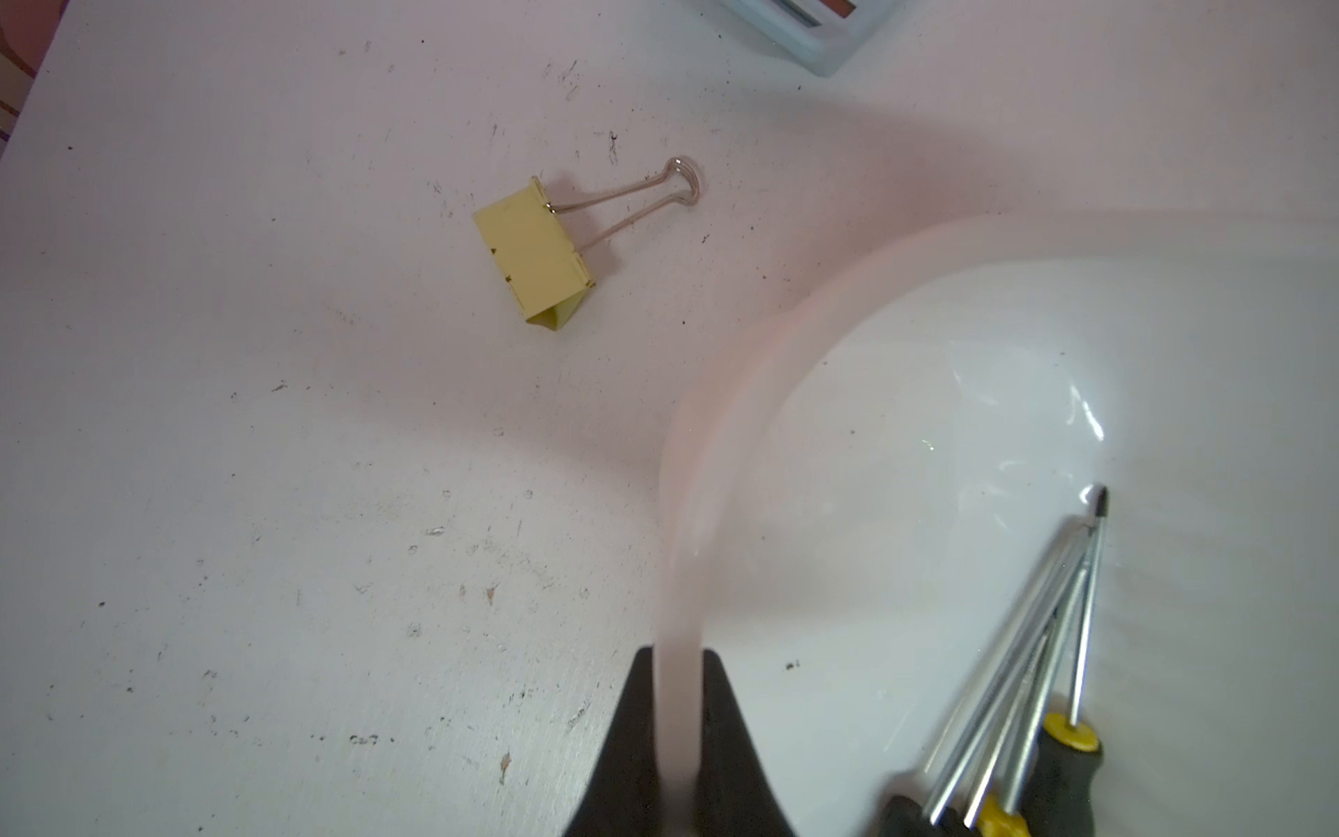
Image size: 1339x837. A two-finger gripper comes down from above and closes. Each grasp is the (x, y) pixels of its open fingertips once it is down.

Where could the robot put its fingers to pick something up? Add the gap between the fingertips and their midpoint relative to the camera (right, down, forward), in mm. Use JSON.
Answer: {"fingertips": [[514, 349], [566, 181]], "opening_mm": 77, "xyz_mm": [-59, -63, 212]}

